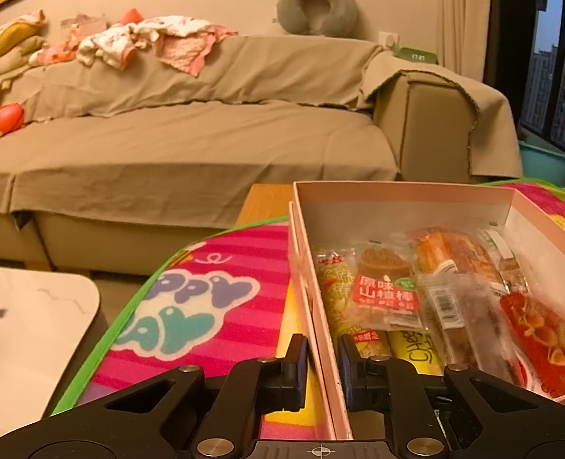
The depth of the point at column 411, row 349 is 0.158 m.
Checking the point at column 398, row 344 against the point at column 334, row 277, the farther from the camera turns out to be the point at column 334, row 277.
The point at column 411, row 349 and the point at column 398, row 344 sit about 0.007 m from each other.
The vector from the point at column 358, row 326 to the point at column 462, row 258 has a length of 0.104 m.
